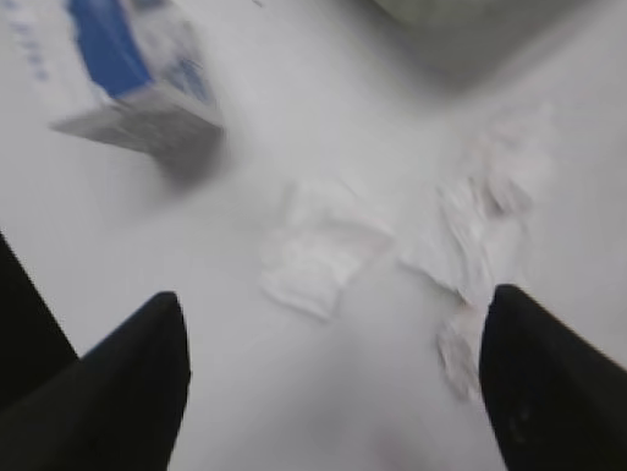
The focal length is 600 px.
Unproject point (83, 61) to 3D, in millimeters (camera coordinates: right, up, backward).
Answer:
(-75, 57, -199)

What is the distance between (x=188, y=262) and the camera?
300 millimetres

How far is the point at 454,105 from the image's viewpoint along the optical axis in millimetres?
285

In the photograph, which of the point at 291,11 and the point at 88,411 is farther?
the point at 291,11

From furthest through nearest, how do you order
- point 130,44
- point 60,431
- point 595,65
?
1. point 595,65
2. point 130,44
3. point 60,431

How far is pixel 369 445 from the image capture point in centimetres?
29.6

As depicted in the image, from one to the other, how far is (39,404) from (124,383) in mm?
12

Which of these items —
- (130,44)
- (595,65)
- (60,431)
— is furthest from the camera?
(595,65)

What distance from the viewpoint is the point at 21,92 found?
0.305 meters

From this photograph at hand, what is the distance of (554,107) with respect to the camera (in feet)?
0.923

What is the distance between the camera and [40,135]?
30.5cm

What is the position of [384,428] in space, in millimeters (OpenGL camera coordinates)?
(35, -94, -295)

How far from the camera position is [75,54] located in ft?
0.655

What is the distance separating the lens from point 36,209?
0.306 metres

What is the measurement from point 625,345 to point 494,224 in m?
0.087

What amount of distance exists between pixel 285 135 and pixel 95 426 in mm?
224

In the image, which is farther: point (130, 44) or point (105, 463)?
point (130, 44)

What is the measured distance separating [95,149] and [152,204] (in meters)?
0.039

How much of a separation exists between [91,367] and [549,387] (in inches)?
2.68

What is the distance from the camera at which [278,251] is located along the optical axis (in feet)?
0.963

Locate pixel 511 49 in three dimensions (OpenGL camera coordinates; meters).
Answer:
(0.095, 0.089, -0.282)

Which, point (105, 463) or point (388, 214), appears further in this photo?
point (388, 214)

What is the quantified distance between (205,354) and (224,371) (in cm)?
1.2
